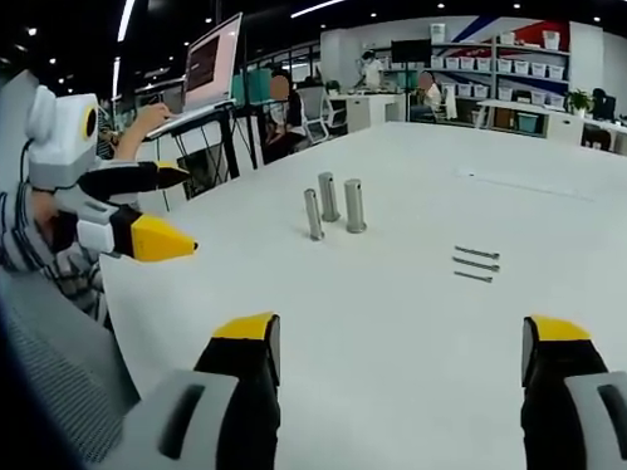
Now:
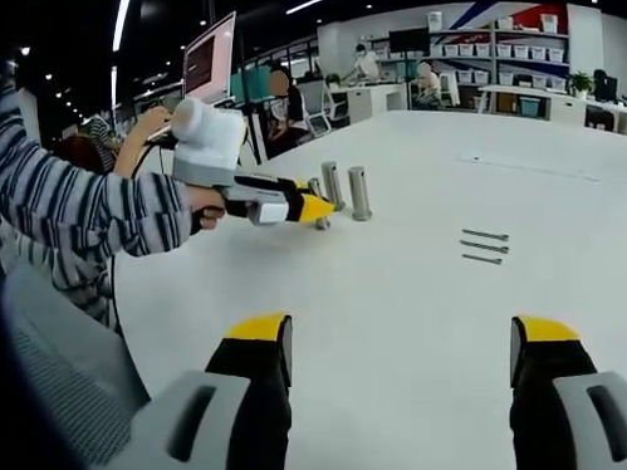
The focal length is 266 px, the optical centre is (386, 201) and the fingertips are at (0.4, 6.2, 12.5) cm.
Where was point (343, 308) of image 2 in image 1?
[335, 317]
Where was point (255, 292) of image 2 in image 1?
[248, 296]
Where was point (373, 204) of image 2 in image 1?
[368, 217]
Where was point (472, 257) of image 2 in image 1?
[464, 274]
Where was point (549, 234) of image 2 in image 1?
[541, 253]
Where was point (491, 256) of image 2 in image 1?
[483, 274]
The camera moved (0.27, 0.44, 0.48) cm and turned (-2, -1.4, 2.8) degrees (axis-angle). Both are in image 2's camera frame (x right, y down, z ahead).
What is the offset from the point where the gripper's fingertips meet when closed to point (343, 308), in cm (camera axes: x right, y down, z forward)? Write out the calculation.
Match in image 1: (335, 317)
Lens distortion: small
Without the rotation = (335, 317) rotated by (2, 1.4, -2.8) degrees = (348, 308)
Shift in x = 348 - 343 = 5 px, too small to triangulate
Depth ≈ 20.4 cm
Right of the camera ≈ -3.6 cm
Down from the camera ≈ 8.8 cm
From the fingertips = (right, down, depth) - fingertips = (-3.6, 8.8, 20.4) - (0.4, 6.2, 12.5) = (-4.0, 2.6, 7.9) cm
Is that point where the fingertips would close? no
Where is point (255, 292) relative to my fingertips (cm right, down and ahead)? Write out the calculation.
Match in image 1: (248, 296)
Lens distortion: too large to triangulate
Depth ≈ 22.1 cm
Right of the camera ≈ -12.6 cm
Down from the camera ≈ 8.7 cm
From the fingertips = (right, down, depth) - fingertips = (-12.6, 8.7, 22.1) - (0.4, 6.2, 12.5) = (-13.0, 2.5, 9.6) cm
Is that point where the fingertips would close? no
